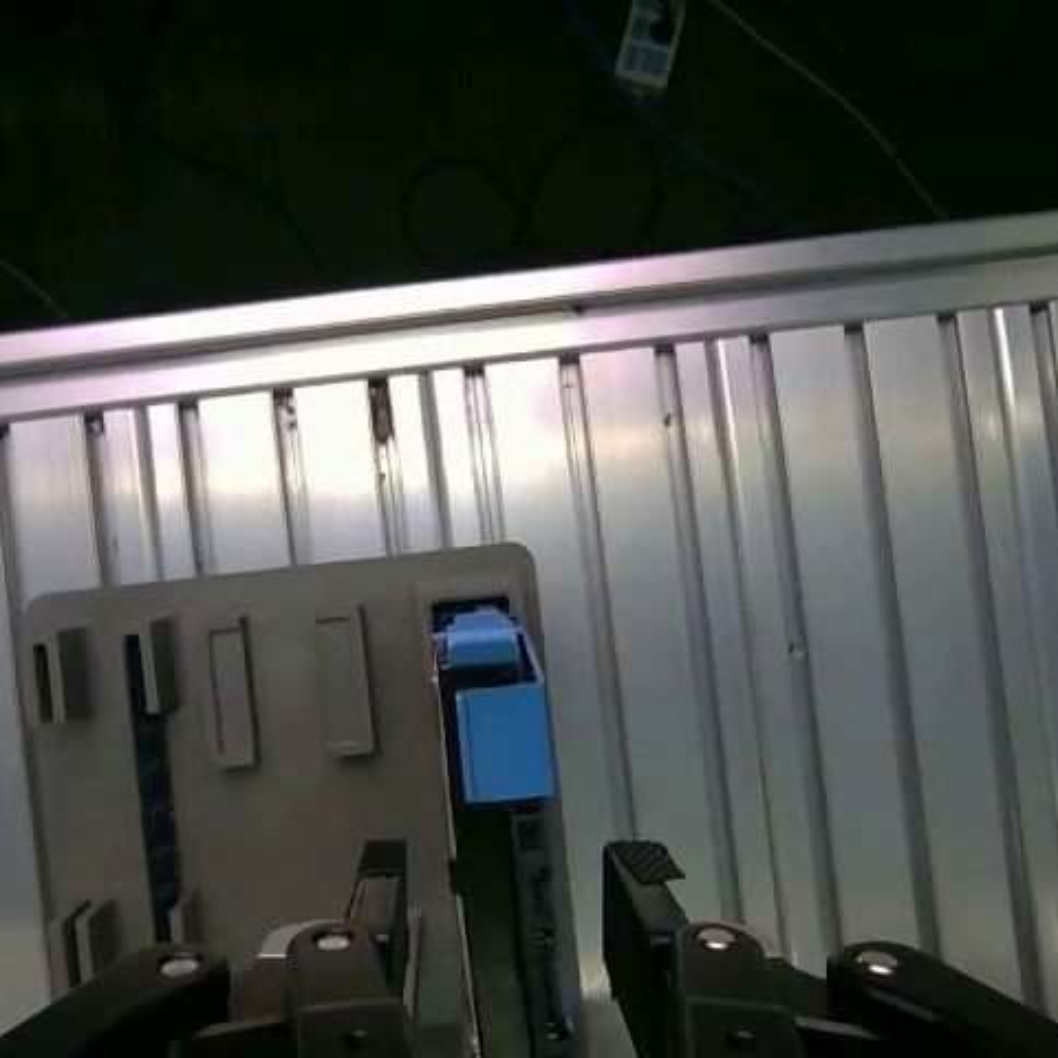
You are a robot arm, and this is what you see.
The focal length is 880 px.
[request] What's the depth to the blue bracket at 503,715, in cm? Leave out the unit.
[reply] 20.0
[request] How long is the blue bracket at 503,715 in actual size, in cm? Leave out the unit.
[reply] 4.4
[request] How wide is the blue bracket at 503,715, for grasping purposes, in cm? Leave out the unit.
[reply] 2.1
